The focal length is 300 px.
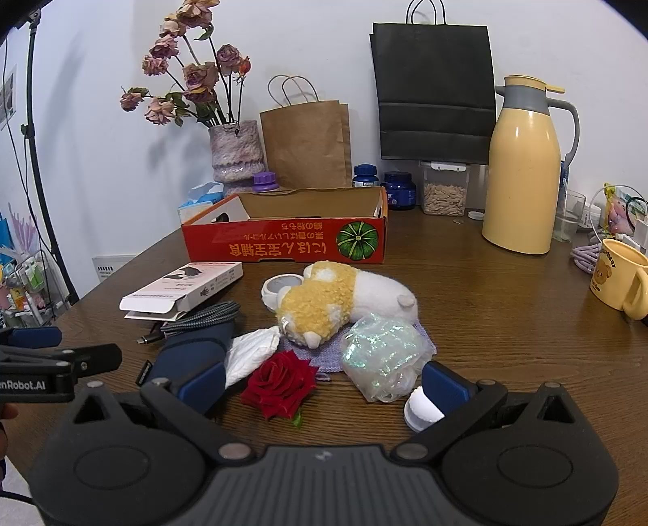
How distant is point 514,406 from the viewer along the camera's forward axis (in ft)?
0.231

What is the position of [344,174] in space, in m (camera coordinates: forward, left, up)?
(0.688, -0.047, 0.209)

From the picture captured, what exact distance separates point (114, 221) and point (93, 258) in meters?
0.300

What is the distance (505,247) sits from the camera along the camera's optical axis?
459 millimetres

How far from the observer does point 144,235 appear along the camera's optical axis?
0.982 m

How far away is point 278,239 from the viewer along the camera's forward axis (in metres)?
0.440

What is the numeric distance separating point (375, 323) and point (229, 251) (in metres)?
0.315

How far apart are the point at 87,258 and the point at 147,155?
0.680 metres

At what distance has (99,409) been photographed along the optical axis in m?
0.061

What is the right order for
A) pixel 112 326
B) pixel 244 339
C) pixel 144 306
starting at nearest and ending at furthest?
1. pixel 244 339
2. pixel 144 306
3. pixel 112 326

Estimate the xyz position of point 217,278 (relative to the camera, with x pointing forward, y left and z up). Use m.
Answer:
(0.361, 0.133, -0.018)

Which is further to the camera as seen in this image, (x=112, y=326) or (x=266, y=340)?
(x=112, y=326)

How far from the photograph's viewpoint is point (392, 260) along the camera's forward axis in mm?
446

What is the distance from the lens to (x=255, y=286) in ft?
1.308

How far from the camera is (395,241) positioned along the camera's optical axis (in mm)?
508

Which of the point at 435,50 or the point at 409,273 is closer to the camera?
the point at 409,273

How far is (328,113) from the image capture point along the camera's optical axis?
634mm

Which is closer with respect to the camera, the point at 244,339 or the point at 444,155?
the point at 244,339

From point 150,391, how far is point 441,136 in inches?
25.41

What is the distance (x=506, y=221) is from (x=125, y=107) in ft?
2.972

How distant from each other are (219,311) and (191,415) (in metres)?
0.223

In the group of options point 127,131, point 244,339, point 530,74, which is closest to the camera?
point 244,339

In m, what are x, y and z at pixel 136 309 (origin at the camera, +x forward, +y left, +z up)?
(0.290, 0.211, -0.047)
